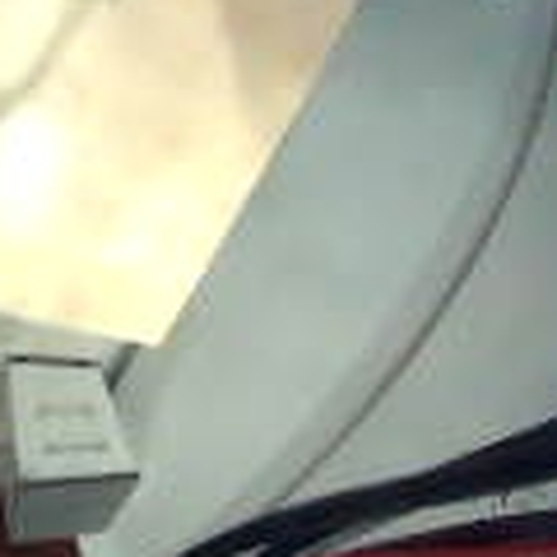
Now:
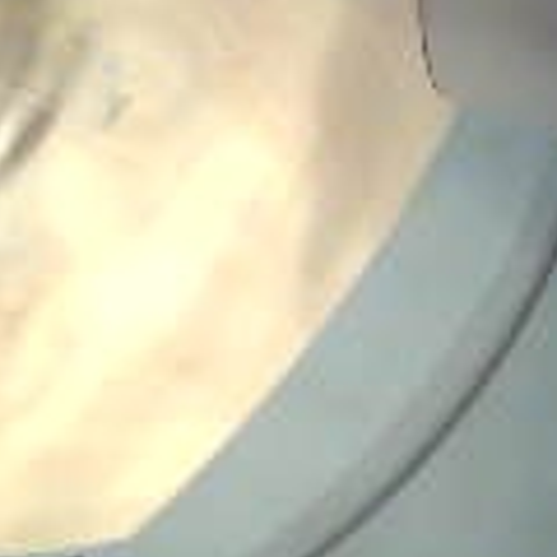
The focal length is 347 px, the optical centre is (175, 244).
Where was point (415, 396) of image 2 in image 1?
[416, 273]
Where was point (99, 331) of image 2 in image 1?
[117, 102]
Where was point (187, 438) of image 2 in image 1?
[185, 219]
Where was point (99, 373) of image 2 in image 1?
[119, 132]
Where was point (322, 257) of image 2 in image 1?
[254, 86]
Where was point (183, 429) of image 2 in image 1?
[179, 206]
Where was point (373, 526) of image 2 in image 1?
[390, 402]
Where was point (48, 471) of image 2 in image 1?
[91, 213]
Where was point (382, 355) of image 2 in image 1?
[384, 240]
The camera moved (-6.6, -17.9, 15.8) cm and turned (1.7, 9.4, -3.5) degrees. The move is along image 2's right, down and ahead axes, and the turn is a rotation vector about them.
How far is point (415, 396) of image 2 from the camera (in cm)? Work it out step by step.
In image 1: (416, 273)
Lens distortion: too large to triangulate
Depth by eye ≈ 53.7 cm
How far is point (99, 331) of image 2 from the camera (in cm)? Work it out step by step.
In image 1: (117, 102)
Lens distortion: too large to triangulate
Depth by eye ≈ 16.2 cm
